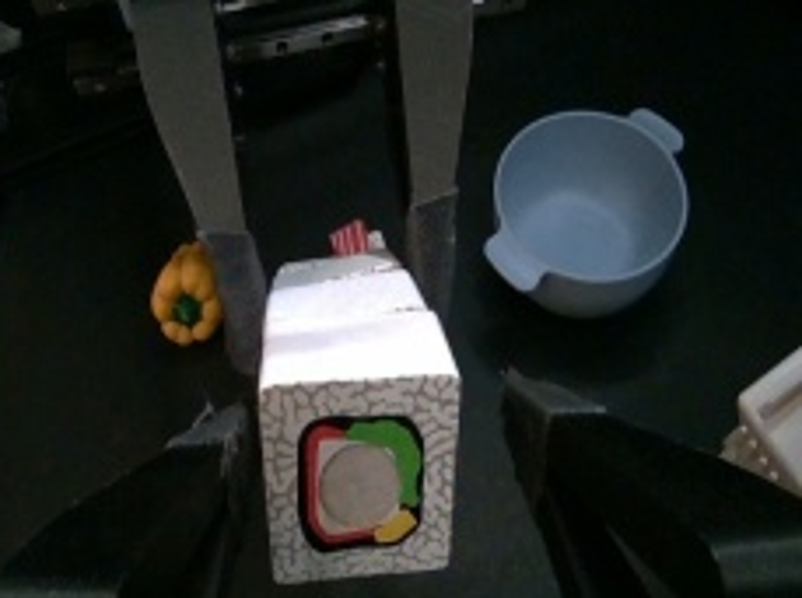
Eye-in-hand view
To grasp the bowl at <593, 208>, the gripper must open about eleven centimetres.
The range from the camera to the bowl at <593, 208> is thirty-eight centimetres.
